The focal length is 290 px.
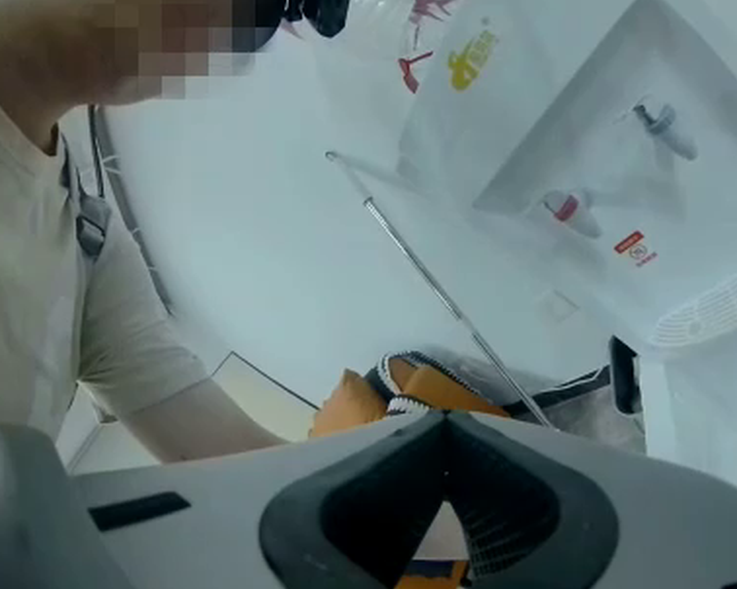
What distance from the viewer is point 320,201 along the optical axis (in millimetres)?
860

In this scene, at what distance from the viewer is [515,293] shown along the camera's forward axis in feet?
2.29

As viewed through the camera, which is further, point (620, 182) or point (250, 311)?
point (250, 311)

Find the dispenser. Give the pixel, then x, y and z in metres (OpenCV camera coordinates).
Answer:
(599, 139), at (0.194, -0.135, 0.181)

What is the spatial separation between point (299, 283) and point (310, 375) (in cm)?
103.7

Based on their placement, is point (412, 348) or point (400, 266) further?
point (412, 348)

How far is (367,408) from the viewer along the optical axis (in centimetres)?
105.5

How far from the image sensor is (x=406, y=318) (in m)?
1.03

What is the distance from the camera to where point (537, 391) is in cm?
94.9

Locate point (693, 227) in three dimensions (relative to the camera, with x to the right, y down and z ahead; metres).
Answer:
(0.313, -0.061, 0.172)

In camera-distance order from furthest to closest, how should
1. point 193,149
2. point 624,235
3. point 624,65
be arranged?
point 193,149, point 624,235, point 624,65

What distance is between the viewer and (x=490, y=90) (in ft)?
0.63

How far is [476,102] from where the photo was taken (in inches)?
8.05

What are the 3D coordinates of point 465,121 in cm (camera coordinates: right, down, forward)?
(7.9, -15.3, 22.2)

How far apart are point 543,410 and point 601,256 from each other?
1003 mm

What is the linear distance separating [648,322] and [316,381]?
6.895 feet

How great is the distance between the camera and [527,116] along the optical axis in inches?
7.40

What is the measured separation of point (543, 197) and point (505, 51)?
0.420 ft
